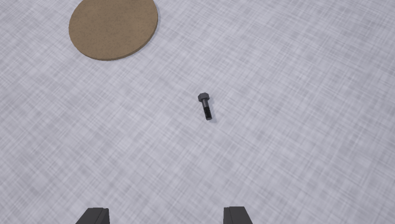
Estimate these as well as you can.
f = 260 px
Question: Please report the distance between the lens and the surface at (262, 195).
A: 215 millimeters
B: 453 millimeters
C: 102 millimeters
Answer: A

Question: i need the depth for the coaster at (113, 23)
A: 286 millimeters
B: 618 millimeters
C: 132 millimeters
Answer: A

Question: How long would a straight line from the coaster at (113, 23) to the bolt at (205, 104) be?
A: 243 millimeters
B: 146 millimeters
C: 677 millimeters
D: 406 millimeters
Answer: B

Question: Which is more close to camera, the surface at (126, 27) or the bolt at (205, 104)?
A: the surface at (126, 27)
B: the bolt at (205, 104)
Answer: B

Question: How far from the surface at (316, 28) is the surface at (185, 45)?
A: 376 millimeters
B: 230 millimeters
C: 617 millimeters
D: 140 millimeters
Answer: D

Question: How far into the scene is the surface at (277, 208), counting from the camera?
A: 211 millimeters
B: 381 millimeters
Answer: A

Question: Find the real distance, not the image one, between the surface at (99, 18) and the surface at (277, 208).
A: 57 millimeters
B: 160 millimeters
C: 269 millimeters
D: 95 millimeters
Answer: C

Question: Could you work out the distance between the surface at (35, 71) and the surface at (262, 195)?
A: 169 millimeters
B: 263 millimeters
Answer: B

